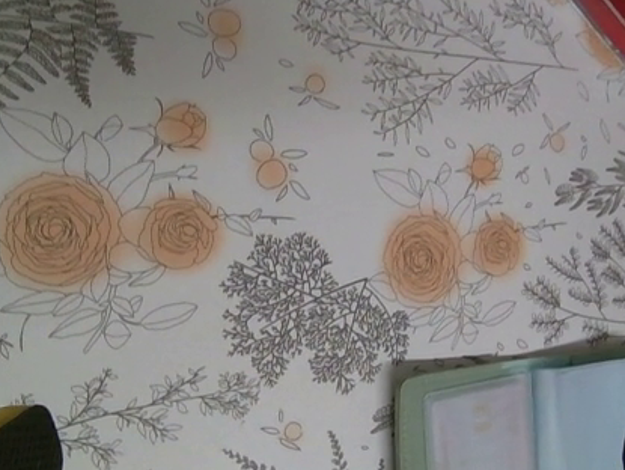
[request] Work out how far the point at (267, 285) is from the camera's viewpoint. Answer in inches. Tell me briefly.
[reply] The depth is 9.1 in.
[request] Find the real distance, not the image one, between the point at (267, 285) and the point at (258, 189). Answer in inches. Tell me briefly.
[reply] About 1.5 in.
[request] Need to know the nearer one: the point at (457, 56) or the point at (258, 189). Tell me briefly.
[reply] The point at (258, 189) is nearer.
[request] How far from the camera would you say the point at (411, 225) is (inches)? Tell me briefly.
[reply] Close to 10.1 in.
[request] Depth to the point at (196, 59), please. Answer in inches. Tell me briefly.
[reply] 8.7 in or so.
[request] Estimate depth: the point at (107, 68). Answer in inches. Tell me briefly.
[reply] Estimated at 8.3 in.
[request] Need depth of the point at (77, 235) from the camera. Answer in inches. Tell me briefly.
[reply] About 8.1 in from the camera.
